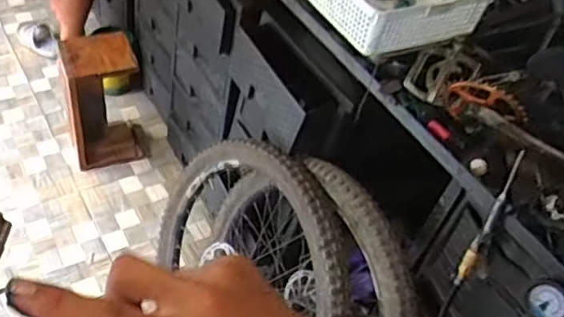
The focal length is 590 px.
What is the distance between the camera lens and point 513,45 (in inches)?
46.81

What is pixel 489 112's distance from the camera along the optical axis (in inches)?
37.33

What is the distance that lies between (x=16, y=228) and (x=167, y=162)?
0.570 metres

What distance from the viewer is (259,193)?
141.6 centimetres

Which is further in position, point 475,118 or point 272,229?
point 272,229

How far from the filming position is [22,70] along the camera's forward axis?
222.6 centimetres

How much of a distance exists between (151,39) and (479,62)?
1.293 meters

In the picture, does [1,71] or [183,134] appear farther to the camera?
[1,71]

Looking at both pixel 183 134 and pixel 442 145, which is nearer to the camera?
pixel 442 145

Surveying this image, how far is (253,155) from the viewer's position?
1.331 metres

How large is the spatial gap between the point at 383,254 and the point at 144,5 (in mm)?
1326

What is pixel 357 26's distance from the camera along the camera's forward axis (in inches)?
38.85

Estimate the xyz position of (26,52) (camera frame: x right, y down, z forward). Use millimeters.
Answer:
(-1025, -428, 2294)

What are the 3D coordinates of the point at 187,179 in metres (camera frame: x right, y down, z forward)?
(-0.253, 0.056, 1.554)

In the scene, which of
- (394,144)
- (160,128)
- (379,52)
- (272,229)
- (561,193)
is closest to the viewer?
(561,193)

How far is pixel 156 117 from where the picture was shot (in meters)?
2.192

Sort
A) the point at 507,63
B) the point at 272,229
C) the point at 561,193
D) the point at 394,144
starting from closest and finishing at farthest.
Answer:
the point at 561,193 < the point at 507,63 < the point at 394,144 < the point at 272,229

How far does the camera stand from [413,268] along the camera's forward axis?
1.145m

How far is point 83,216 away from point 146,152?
344mm

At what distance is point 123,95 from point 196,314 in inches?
78.68

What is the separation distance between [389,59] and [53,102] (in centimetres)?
144.7

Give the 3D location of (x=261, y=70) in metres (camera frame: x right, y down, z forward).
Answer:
(-0.049, -0.191, 1.320)

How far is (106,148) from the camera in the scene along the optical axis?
1.927 m
